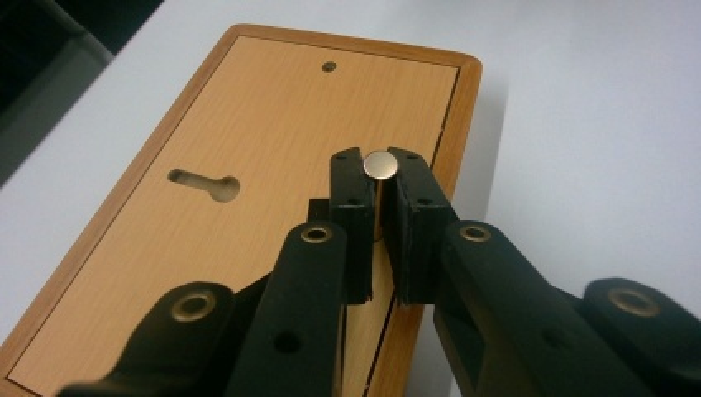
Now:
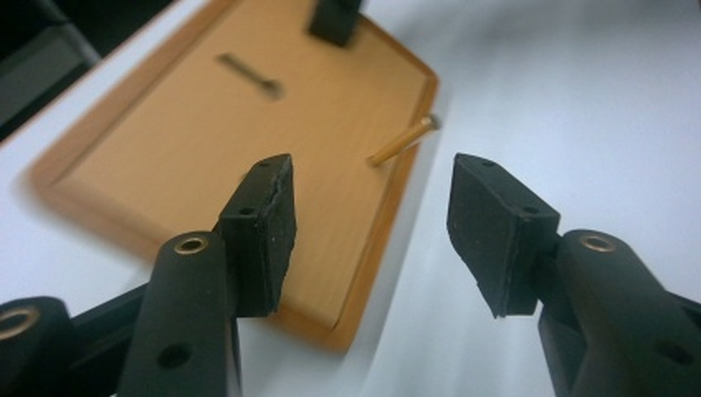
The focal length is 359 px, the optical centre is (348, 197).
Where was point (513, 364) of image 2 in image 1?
out of view
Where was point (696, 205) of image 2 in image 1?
out of view
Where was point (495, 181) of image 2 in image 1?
on the gripper
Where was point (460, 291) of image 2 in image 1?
out of view
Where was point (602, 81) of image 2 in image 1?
out of view
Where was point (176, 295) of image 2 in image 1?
on the gripper
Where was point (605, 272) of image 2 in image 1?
on the gripper
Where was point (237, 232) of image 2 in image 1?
on the gripper
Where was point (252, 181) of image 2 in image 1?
on the gripper
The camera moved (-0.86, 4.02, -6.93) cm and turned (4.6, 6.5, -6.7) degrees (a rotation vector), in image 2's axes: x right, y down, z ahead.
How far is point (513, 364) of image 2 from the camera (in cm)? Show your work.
In image 1: out of view, so can't triangulate
Estimated depth ≈ 13.2 cm
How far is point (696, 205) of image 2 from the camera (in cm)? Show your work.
In image 1: out of view, so can't triangulate
Estimated depth ≈ 15.6 cm
